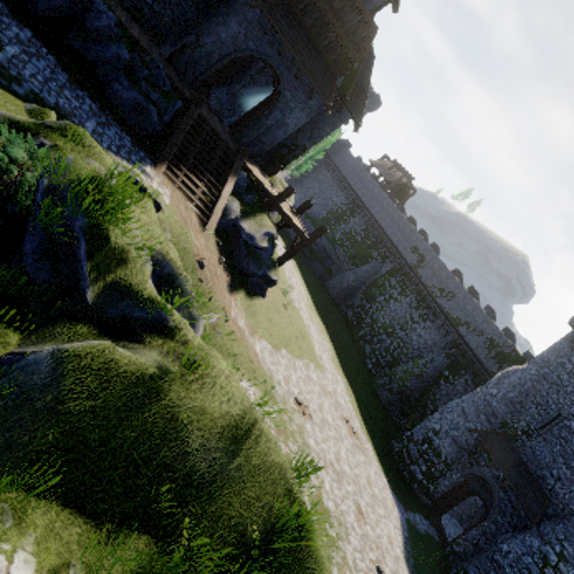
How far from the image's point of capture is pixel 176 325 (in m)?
9.08

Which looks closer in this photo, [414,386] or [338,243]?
[414,386]

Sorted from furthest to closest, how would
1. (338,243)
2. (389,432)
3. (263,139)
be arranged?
(338,243) → (389,432) → (263,139)

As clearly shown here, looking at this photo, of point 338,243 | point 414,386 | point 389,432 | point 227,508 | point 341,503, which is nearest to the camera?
point 227,508

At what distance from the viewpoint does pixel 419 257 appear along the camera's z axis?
47691 mm

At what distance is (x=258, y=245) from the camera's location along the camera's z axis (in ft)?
79.8

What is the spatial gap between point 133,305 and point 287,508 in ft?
12.7

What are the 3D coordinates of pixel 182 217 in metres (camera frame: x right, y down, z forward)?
(-3.65, -2.62, 19.74)

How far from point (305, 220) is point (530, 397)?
28.4 meters

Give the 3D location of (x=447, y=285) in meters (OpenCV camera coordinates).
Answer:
(13.70, -0.23, 43.68)

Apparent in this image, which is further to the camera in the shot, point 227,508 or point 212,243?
point 212,243

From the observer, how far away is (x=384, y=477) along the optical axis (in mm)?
28392

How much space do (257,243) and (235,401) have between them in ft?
52.6

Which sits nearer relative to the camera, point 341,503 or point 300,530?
point 300,530

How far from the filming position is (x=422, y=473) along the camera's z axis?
32273mm

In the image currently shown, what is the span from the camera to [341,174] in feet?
212

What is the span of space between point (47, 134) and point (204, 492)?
8.59m

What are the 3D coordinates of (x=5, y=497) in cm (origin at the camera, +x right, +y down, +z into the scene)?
(-273, 203, 606)

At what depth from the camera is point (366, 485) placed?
24.7 metres

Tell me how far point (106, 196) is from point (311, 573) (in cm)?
656

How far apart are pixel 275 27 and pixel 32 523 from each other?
72.0ft

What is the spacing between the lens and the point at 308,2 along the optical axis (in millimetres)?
23194

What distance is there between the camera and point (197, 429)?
779cm
